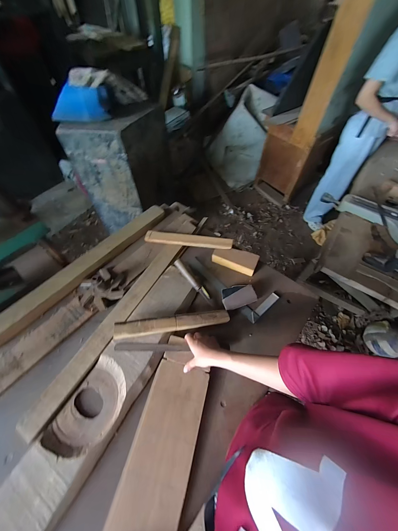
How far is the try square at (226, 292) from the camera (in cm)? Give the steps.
Endpoints: (196, 256), (264, 313)
Physical size ~ 29.6 cm
Apparent size = sqrt((264 - 196)**2 + (313 - 256)**2) = 89 px
Focal length ~ 210 px
Distance = focal length * physical size / apparent size = 210 * 29.6 / 89 = 69.8 cm
